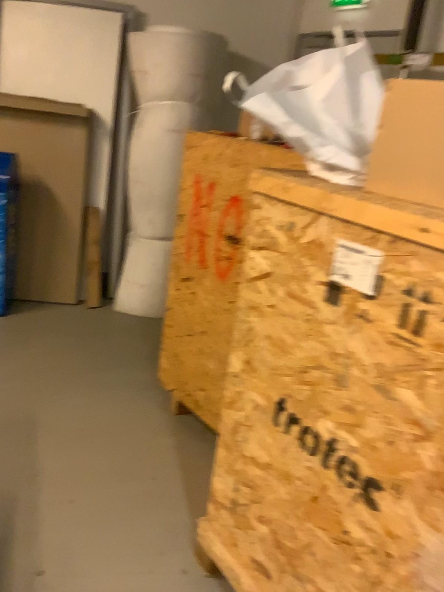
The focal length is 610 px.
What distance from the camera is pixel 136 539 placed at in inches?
86.5

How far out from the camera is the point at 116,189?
15.2ft

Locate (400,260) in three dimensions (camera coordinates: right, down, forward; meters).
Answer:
(0.38, -0.08, 1.31)

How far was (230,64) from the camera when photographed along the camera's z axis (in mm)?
4675

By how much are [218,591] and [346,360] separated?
3.39 feet

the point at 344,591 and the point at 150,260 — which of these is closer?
the point at 344,591

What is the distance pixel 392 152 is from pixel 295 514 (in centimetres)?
97

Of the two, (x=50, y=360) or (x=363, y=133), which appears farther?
(x=50, y=360)

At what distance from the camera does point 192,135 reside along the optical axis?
2.81 metres

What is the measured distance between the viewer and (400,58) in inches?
148

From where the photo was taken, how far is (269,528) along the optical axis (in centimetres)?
176

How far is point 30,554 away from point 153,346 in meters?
2.00

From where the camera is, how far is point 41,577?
1.96 m

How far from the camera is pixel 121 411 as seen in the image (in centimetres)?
310

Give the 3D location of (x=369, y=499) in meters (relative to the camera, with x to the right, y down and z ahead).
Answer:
(0.34, 0.47, 1.41)

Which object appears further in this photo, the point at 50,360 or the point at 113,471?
the point at 50,360

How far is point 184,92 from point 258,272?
2.71 meters

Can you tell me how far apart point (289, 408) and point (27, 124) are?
132 inches

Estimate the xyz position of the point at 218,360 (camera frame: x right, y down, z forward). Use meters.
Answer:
(-0.02, 0.29, 2.73)

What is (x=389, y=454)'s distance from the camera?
136 centimetres

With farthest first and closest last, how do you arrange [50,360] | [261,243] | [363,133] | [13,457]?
[50,360], [13,457], [261,243], [363,133]

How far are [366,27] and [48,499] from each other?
352 centimetres

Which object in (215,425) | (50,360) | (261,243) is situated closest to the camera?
(261,243)
